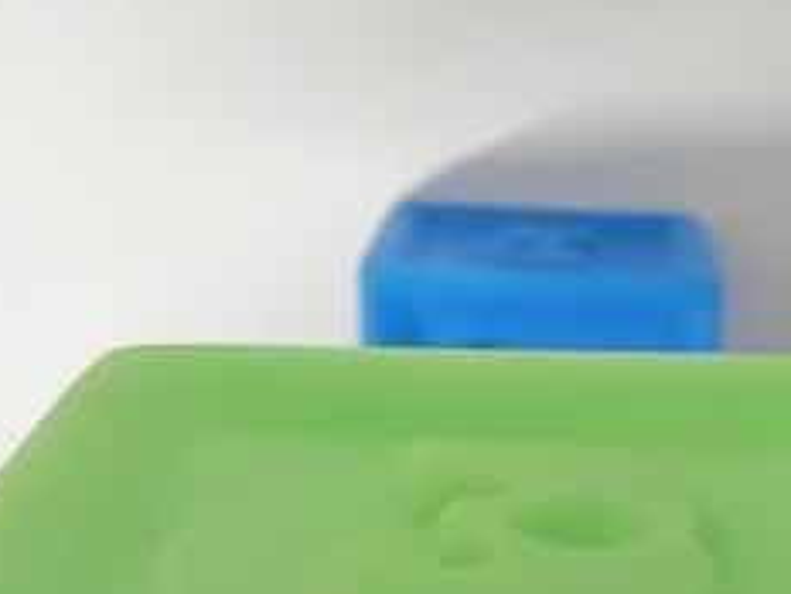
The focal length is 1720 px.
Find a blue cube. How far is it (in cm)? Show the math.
Pixel: (458, 274)
Endpoints: (362, 272), (720, 282)
Apparent span = √((720 − 362)² + (282 − 272)²) = 358 px
Real span ≈ 5.3 cm
Distance from the camera = focal length × real span ÷ apparent span = 1720 × 5.3 ÷ 358 = 25.5 cm
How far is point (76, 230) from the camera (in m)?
0.30
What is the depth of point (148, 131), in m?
0.30
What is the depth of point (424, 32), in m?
0.29
